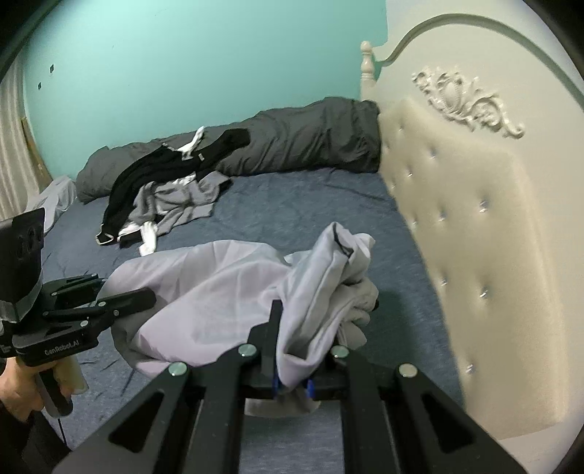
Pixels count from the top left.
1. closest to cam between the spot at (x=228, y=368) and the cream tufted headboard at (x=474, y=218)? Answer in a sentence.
In the depth comparison of the spot at (x=228, y=368) and the cream tufted headboard at (x=474, y=218), the closer one is the spot at (x=228, y=368).
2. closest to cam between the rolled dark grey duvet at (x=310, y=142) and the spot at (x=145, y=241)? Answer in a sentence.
In the depth comparison of the rolled dark grey duvet at (x=310, y=142) and the spot at (x=145, y=241), the closer one is the spot at (x=145, y=241).
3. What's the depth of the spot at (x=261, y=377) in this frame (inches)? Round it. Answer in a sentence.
The camera sees the spot at (x=261, y=377) at a depth of 3 in.
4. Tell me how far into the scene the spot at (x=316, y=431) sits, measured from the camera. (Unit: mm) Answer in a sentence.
The spot at (x=316, y=431) has a depth from the camera of 265 mm.
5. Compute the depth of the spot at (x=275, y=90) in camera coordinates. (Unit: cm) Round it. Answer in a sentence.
From the viewpoint of this photo, the spot at (x=275, y=90) is 86 cm away.
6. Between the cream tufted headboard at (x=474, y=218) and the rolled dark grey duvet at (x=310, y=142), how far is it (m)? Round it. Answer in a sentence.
Between the rolled dark grey duvet at (x=310, y=142) and the cream tufted headboard at (x=474, y=218), the distance is 0.63 m.
